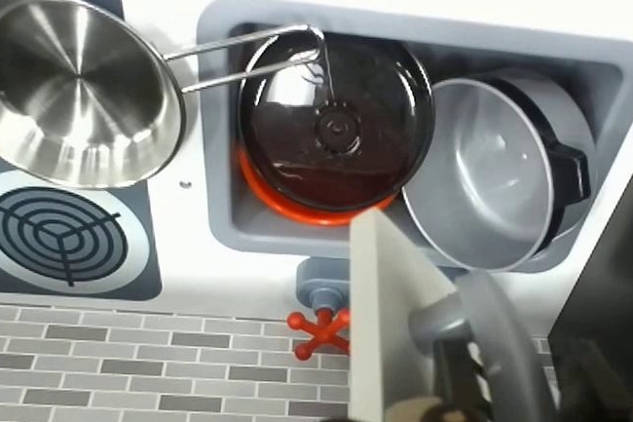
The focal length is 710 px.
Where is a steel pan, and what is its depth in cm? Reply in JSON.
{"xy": [62, 92], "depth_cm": 39.6}
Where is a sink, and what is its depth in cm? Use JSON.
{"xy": [626, 77], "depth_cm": 40.7}
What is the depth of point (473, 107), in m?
0.465
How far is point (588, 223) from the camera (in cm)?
50.0
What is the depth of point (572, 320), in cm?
54.4
